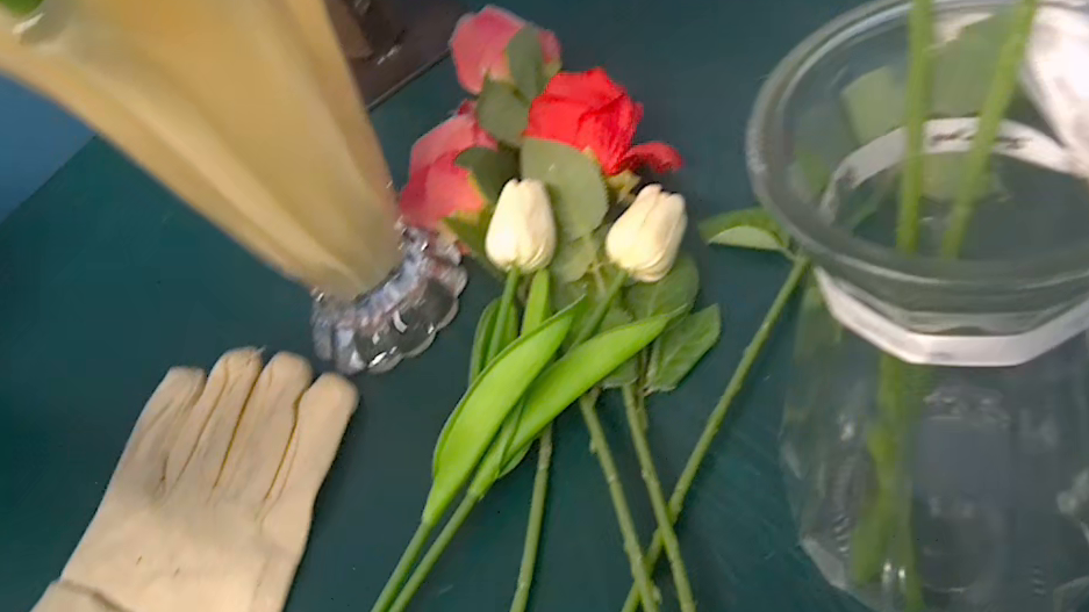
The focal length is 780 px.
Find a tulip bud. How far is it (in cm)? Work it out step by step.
Location: (649, 230)
Opposite edges: (624, 270), (679, 195)
Size in pixels = sqrt((679 - 624)**2 + (270 - 195)**2) = 93 px
True size ~ 4.6 cm
Depth = focal length * true size / size in pixels = 780 * 4.6 / 93 = 38.6 cm
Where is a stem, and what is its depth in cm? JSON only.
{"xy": [642, 574], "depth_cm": 31.6}
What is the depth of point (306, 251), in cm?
37.2
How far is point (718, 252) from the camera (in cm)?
42.1
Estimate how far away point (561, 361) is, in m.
0.362
